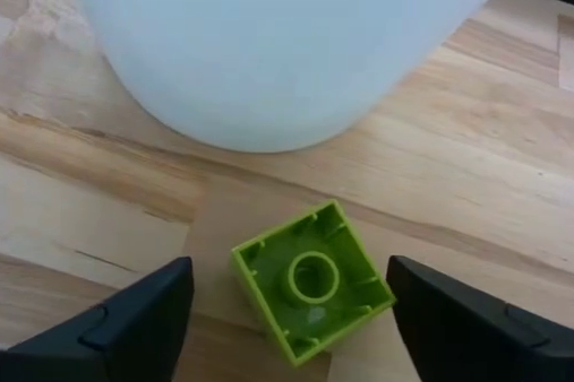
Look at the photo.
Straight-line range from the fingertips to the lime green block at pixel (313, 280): 0.9cm.
